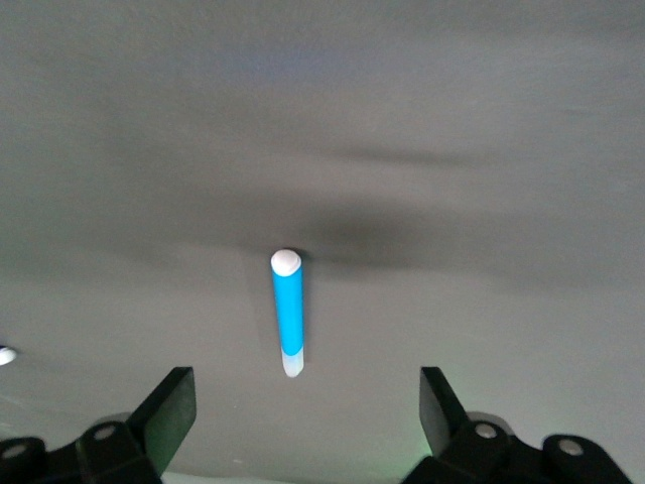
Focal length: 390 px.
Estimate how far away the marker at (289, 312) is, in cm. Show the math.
Actual span ≈ 1.5 cm
Endpoints: (277, 314), (303, 311)
Span in the image = √((303 - 277)² + (314 - 311)²) = 26 px
Distance = focal length × actual span / span in the image = 390 × 1.5 / 26 = 22.5 cm
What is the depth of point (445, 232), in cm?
17.7
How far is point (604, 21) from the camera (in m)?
0.109
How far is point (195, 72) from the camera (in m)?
0.132
